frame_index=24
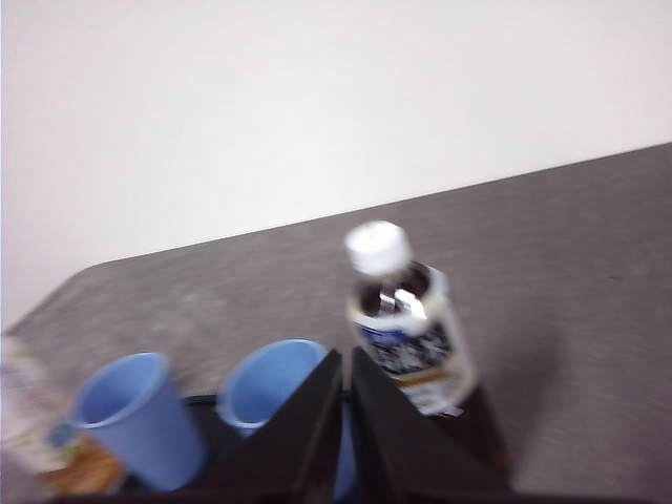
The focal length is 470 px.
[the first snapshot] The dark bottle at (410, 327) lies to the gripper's right.
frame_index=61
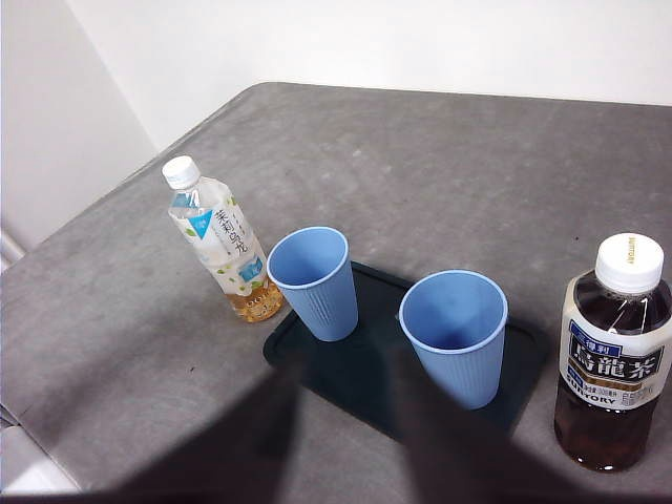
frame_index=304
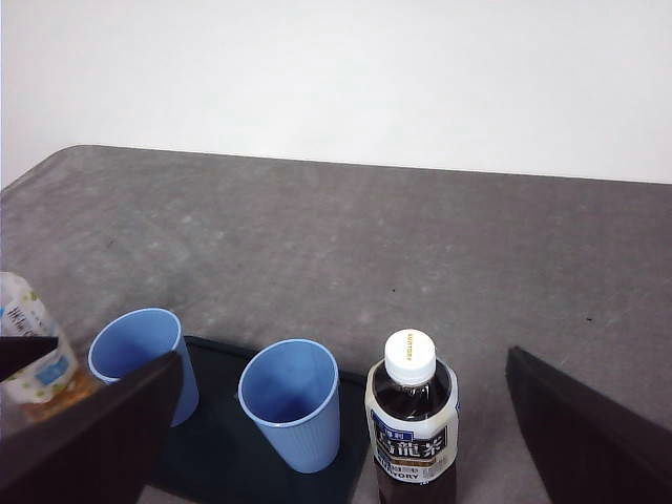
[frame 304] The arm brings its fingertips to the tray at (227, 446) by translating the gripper 0.115 m to the left, 0.276 m down and 0.260 m forward.
